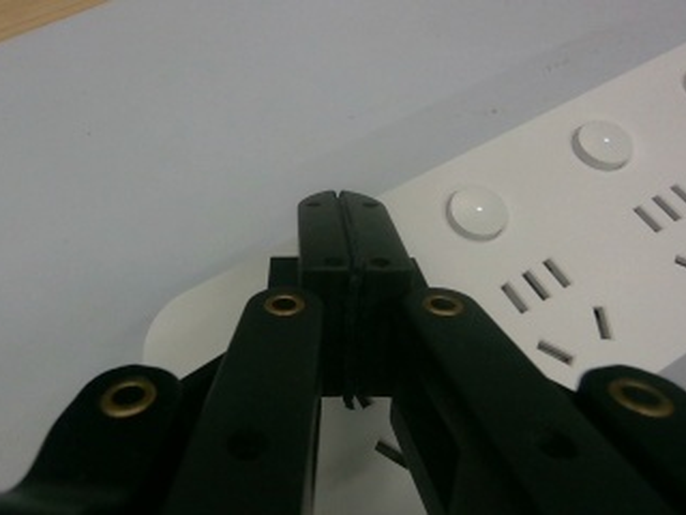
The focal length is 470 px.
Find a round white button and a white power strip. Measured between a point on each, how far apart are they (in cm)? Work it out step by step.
Round white button: at (603, 144), depth: about 12.4 cm
White power strip: at (586, 222), depth: about 11.7 cm
Offset in the image plane: about 2.3 cm
Depth offset = 12.4 - 11.7 = 0.7 cm
Straight-line distance = sqrt(offset in the image plane^2 + depth offset^2) = sqrt(2.3^2 + 0.7^2) = 2.4 cm
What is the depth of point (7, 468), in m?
0.122
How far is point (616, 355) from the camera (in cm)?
10.2
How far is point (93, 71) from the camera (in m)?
0.190
